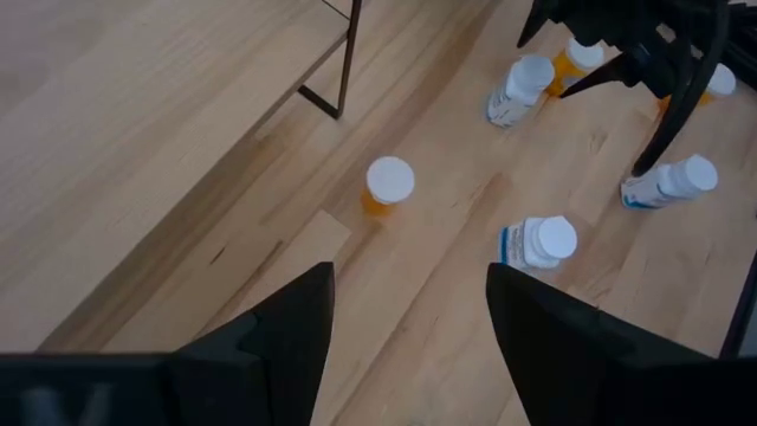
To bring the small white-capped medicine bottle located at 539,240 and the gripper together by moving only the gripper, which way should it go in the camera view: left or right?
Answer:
Right
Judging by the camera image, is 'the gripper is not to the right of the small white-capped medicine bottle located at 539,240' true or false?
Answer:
True
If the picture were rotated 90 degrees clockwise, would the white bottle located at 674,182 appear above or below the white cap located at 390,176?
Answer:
Below
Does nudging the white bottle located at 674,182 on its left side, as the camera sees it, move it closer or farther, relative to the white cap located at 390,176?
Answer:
Farther
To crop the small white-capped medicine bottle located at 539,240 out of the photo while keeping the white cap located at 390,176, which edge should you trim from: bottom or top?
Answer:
Bottom
